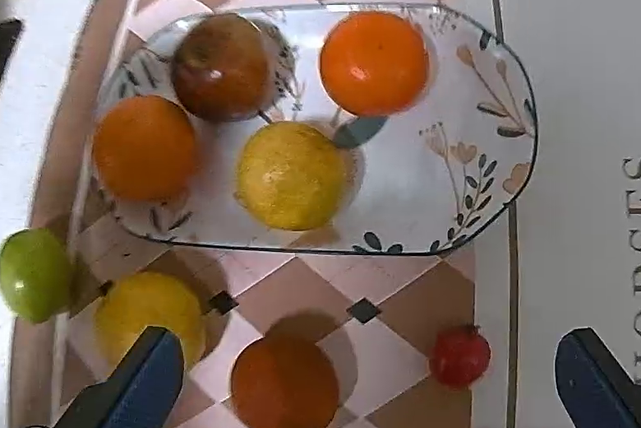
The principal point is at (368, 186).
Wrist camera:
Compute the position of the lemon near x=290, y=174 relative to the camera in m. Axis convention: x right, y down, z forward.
(-0.037, -0.009, 0.243)

